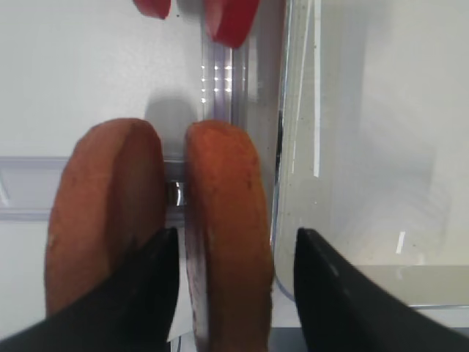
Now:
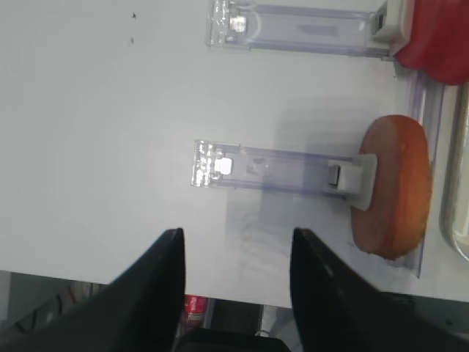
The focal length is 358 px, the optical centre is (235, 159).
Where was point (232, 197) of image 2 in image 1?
out of view
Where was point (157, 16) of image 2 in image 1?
out of view
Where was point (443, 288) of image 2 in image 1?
[283, 315]
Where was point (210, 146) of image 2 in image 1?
out of view
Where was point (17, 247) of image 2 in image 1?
out of view
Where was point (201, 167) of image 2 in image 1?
out of view
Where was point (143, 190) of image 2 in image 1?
out of view
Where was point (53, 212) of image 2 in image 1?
out of view
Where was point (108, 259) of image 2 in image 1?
out of view
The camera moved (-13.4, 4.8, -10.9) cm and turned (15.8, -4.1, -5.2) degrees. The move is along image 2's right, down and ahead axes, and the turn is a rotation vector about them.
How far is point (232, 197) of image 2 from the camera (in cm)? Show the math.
Match in image 1: out of view, so can't triangulate
Estimated depth ≈ 29.5 cm
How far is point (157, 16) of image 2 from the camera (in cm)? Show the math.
Match in image 1: out of view, so can't triangulate
Estimated depth ≈ 29.6 cm
